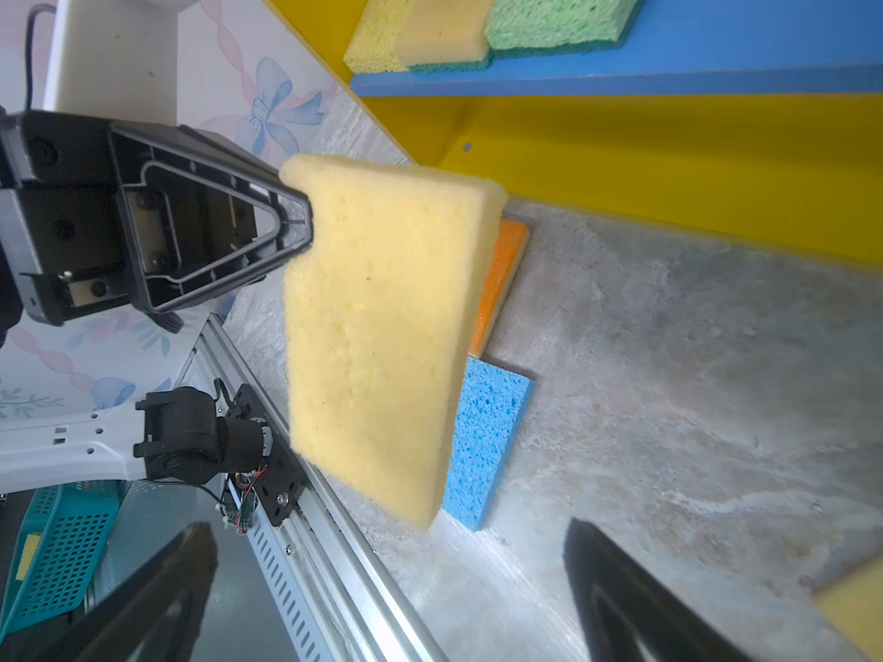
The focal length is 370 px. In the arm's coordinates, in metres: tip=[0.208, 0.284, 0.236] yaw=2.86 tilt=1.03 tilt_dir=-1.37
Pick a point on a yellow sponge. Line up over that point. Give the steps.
Yellow sponge: pixel (386, 281)
Spot straight below the gripper: (581, 512)
Gap right in the picture ≈ 0.006 m (measured in the arm's xy plane; from this camera angle, the point appears left of the landing spot)
Gap up in the picture ≈ 0.064 m
Picture right, in the arm's axes = (cos(yaw), sin(yaw)) = (cos(2.86), sin(2.86)) = (-0.961, 0.278)
Picture up, in the arm's axes = (-sin(yaw), cos(yaw)) = (-0.278, -0.961)
Move = gap right · picture right + gap up · picture up = 0.006 · (-0.961, 0.278) + 0.064 · (-0.278, -0.961) = (-0.024, -0.060) m
New position = tip + move = (0.208, 0.284) + (-0.024, -0.060) = (0.184, 0.224) m
Length of the move = √((-0.024)² + (-0.060)²) = 0.065 m
Lined up before moving (within 0.02 m)? 0.065 ≥ 0.02, so no
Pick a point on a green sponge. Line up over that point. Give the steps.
Green sponge: pixel (529, 26)
Spot straight below the gripper: (581, 512)
Gap right in the picture ≈ 0.052 m (measured in the arm's xy plane; from this camera angle, the point appears left of the landing spot)
Gap up in the picture ≈ 0.212 m
Picture right, in the arm's axes = (cos(yaw), sin(yaw)) = (cos(2.86), sin(2.86)) = (-0.961, 0.278)
Picture up, in the arm's axes = (-sin(yaw), cos(yaw)) = (-0.278, -0.961)
Move = gap right · picture right + gap up · picture up = 0.052 · (-0.961, 0.278) + 0.212 · (-0.278, -0.961) = (-0.109, -0.189) m
New position = tip + move = (0.208, 0.284) + (-0.109, -0.189) = (0.099, 0.095) m
Length of the move = √((-0.109)² + (-0.189)²) = 0.218 m
Lined up before moving (within 0.02 m)? 0.218 ≥ 0.02, so no
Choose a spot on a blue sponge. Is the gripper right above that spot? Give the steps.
Blue sponge: pixel (496, 391)
Spot straight below the gripper: (581, 512)
Gap right in the picture ≈ -0.045 m
Gap up in the picture ≈ 0.084 m
Picture right, in the arm's axes = (cos(yaw), sin(yaw)) = (cos(2.86), sin(2.86)) = (-0.961, 0.278)
Picture up, in the arm's axes = (-sin(yaw), cos(yaw)) = (-0.278, -0.961)
Move = gap right · picture right + gap up · picture up = -0.045 · (-0.961, 0.278) + 0.084 · (-0.278, -0.961) = (0.020, -0.093) m
New position = tip + move = (0.208, 0.284) + (0.020, -0.093) = (0.228, 0.191) m
Length of the move = √(0.020² + (-0.093)²) = 0.095 m
Lined up (within 0.02 m)? 0.095 ≥ 0.02, so no
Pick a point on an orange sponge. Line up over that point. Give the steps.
Orange sponge: pixel (511, 244)
Spot straight below the gripper: (581, 512)
Gap right in the picture ≈ -0.012 m
Gap up in the picture ≈ 0.197 m
Picture right, in the arm's axes = (cos(yaw), sin(yaw)) = (cos(2.86), sin(2.86)) = (-0.961, 0.278)
Picture up, in the arm's axes = (-sin(yaw), cos(yaw)) = (-0.278, -0.961)
Move = gap right · picture right + gap up · picture up = -0.012 · (-0.961, 0.278) + 0.197 · (-0.278, -0.961) = (-0.043, -0.193) m
New position = tip + move = (0.208, 0.284) + (-0.043, -0.193) = (0.165, 0.091) m
Length of the move = √((-0.043)² + (-0.193)²) = 0.198 m
Lined up before moving (within 0.02 m)? 0.198 ≥ 0.02, so no
